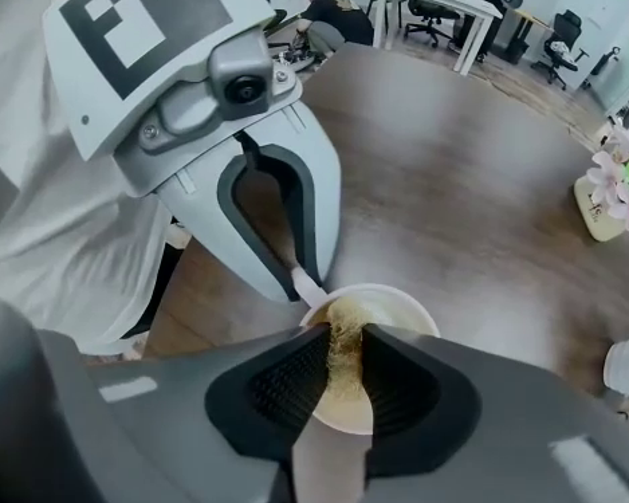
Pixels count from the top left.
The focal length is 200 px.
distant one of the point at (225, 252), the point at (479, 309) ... point at (479, 309)
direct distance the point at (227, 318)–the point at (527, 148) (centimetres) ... 50.9
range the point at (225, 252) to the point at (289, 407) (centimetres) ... 7.6
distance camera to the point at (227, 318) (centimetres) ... 20.8
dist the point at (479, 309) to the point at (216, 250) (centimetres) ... 24.1
